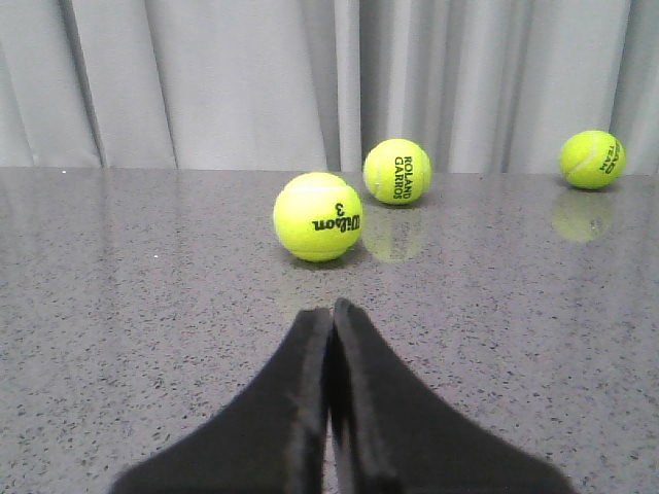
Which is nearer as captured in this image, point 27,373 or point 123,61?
point 27,373

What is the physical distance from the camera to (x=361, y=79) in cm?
62.3

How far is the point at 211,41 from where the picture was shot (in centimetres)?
59.9

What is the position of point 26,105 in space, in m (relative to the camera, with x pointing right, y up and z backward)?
(-0.375, 0.146, -0.628)

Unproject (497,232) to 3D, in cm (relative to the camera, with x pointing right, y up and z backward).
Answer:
(14.9, -0.7, -45.2)

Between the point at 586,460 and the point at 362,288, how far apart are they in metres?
0.171

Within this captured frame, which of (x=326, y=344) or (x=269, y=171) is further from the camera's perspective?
(x=269, y=171)

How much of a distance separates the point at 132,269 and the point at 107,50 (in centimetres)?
34.1

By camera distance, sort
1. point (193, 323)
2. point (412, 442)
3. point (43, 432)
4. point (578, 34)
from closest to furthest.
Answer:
point (412, 442), point (43, 432), point (193, 323), point (578, 34)

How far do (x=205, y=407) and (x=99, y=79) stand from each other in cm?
50.5

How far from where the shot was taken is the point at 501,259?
395 mm

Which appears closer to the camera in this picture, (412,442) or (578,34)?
(412,442)

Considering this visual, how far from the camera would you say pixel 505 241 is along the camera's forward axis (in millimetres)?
431

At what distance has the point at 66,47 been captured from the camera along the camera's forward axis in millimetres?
606

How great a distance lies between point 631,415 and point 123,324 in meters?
0.276

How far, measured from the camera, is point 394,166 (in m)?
0.490

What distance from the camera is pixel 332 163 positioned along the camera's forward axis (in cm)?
66.4

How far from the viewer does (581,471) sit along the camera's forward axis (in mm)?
203

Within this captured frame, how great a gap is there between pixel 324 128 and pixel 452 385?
448mm

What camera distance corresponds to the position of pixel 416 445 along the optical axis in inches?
2.55

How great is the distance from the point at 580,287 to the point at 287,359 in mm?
317

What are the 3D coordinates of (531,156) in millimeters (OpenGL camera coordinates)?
(256, 85, -644)

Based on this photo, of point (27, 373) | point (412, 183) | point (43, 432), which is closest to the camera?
point (43, 432)
